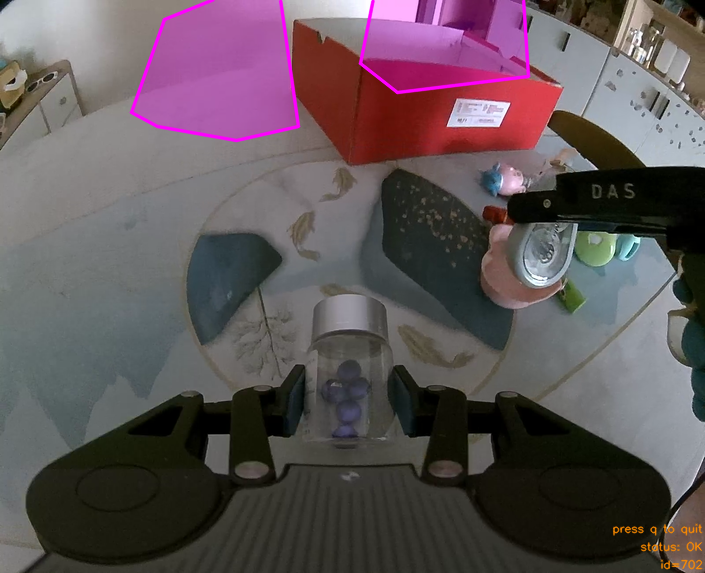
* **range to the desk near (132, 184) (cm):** 27
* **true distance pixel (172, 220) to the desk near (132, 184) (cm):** 9
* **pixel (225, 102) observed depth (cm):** 38
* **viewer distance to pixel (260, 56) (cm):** 93
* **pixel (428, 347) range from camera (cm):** 20
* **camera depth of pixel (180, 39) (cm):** 75
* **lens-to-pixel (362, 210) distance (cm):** 27
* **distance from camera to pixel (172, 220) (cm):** 25
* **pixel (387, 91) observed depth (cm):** 24
